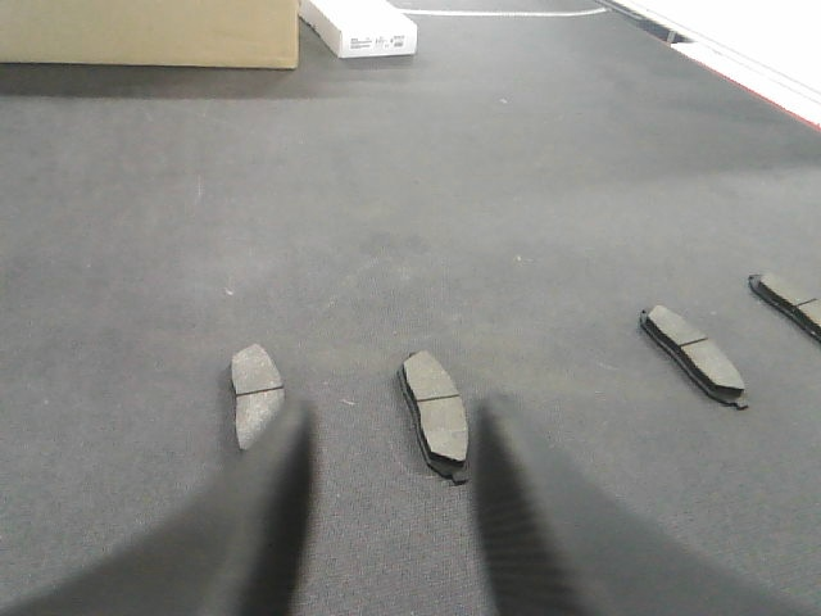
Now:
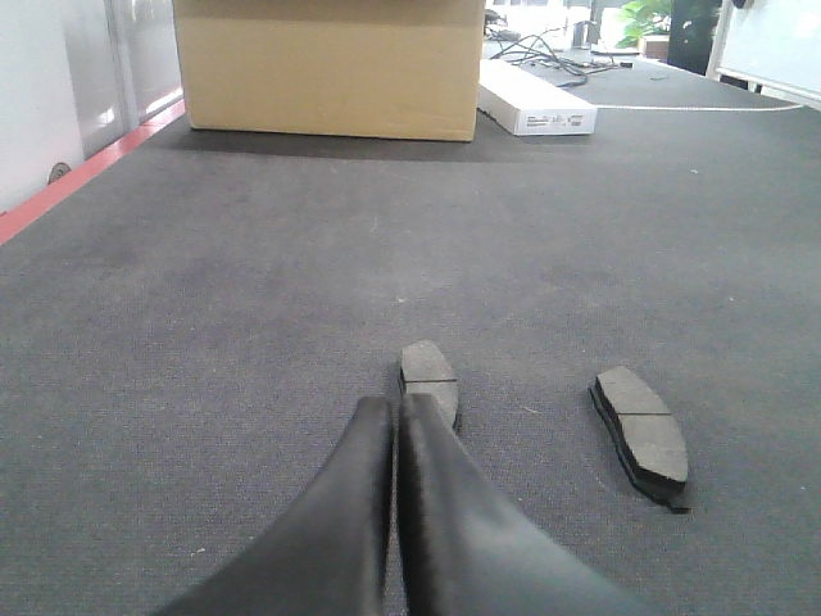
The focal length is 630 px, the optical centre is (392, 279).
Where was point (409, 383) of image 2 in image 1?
[240, 396]
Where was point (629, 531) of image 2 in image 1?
[421, 509]
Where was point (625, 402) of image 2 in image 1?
[424, 388]
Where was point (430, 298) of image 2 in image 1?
[258, 286]
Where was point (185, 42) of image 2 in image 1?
out of view
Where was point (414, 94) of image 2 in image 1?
[229, 20]
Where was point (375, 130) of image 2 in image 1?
[190, 58]
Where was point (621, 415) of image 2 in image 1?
[420, 401]
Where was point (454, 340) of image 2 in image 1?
[282, 334]
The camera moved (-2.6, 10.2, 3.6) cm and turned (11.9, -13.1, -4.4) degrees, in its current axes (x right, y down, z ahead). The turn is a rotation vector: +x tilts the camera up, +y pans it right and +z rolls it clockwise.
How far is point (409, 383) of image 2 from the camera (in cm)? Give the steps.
In image 1: (240, 396)
Lens distortion: small
With the camera's turn undone = (240, 396) rotated by (-11.9, 13.1, 4.4) degrees = (369, 526)
Shift in y = 526 - 383 = 143 px
Pixels from centre = 526 - 279 = 247 px
Depth = (focal length * move down - pixels from centre * move ahead) / shift = (630 * 10.2 - 247 * 3.6) / 143 = (6426 - 889.2) / 143 = 5536.8 / 143 = 38.7 cm
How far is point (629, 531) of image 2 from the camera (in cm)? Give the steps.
In image 1: (421, 509)
Lens distortion: small
With the camera's turn undone = (421, 509) rotated by (-11.9, 13.1, 4.4) degrees = (555, 693)
Shift in y = 693 - 531 = 162 px
Pixels from centre = 693 - 279 = 414 px
Depth = (focal length * move down - pixels from centre * move ahead) / shift = (630 * 10.2 - 414 * 3.6) / 162 = (6426 - 1490.4) / 162 = 4935.6 / 162 = 30.5 cm
